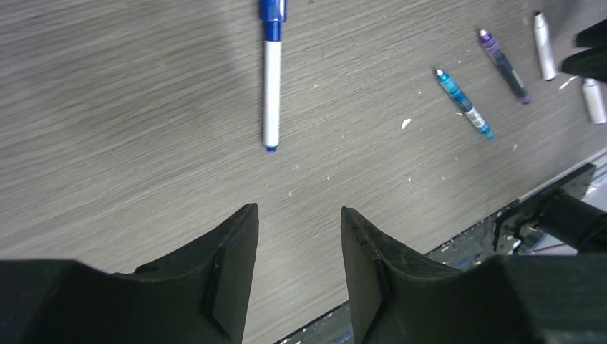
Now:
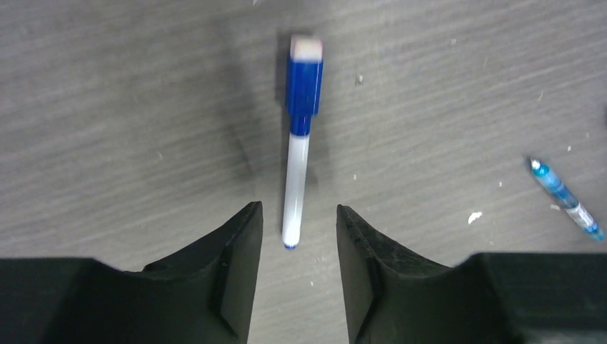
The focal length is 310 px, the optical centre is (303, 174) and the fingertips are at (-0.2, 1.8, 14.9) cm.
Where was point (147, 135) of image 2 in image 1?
[150, 44]
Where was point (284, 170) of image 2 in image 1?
[262, 78]
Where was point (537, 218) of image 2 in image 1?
[448, 123]
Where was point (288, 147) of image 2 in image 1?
[264, 57]
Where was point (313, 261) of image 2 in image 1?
[289, 170]
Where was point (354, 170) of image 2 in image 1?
[314, 78]
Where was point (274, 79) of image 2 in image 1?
out of view
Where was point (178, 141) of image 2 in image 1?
[177, 50]
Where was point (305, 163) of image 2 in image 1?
[279, 71]
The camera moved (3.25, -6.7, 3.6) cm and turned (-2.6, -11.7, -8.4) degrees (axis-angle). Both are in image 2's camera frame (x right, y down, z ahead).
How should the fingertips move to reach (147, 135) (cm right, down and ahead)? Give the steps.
In image 1: (150, 44)
Lens distortion: small
Corrected for the turn = (150, 44) rotated by (2.6, 11.7, 8.4) degrees = (240, 21)
Disparity in y = 21 − 135 = -114 px
Pixels from centre = 21 − 174 = -153 px
Depth = (focal length × move down − pixels from centre × move ahead) ÷ disparity = (310 × (-6.7) − (-153) × 3.6) ÷ (-114) = (-2077 − (-550.8)) ÷ (-114) = -1526.2 ÷ (-114) = 13.4 cm
Right of the camera = (x − centre x) × depth ÷ focal length = (147 − 303) × 13.4 ÷ 310 = -6.7 cm
Down from the camera = (y − centre y) × depth ÷ focal length = (135 − 174) × 13.4 ÷ 310 = -1.7 cm
Offset = (right, down, depth) − fingertips = (-6.7, -1.7, 13.4) − (-0.2, 1.8, 14.9) = (-6.5, -3.5, -1.5) cm
Between the fingers? no
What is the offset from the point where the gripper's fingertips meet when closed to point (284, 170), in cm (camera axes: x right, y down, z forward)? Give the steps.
In image 1: (262, 78)
Lens distortion: small
Corrected for the turn = (262, 78) rotated by (2.6, 11.7, 8.4) degrees = (341, 62)
Disparity in y = 62 − 170 = -108 px
Pixels from centre = 62 − 174 = -112 px
Depth = (focal length × move down − pixels from centre × move ahead) ÷ disparity = (310 × (-6.7) − (-112) × 3.6) ÷ (-108) = (-2077 − (-403.2)) ÷ (-108) = -1673.8 ÷ (-108) = 15.5 cm
Right of the camera = (x − centre x) × depth ÷ focal length = (284 − 303) × 15.5 ÷ 310 = -0.9 cm
Down from the camera = (y − centre y) × depth ÷ focal length = (170 − 174) × 15.5 ÷ 310 = -0.2 cm
Offset = (right, down, depth) − fingertips = (-0.9, -0.2, 15.5) − (-0.2, 1.8, 14.9) = (-0.7, -2.0, 0.6) cm
Between the fingers? no
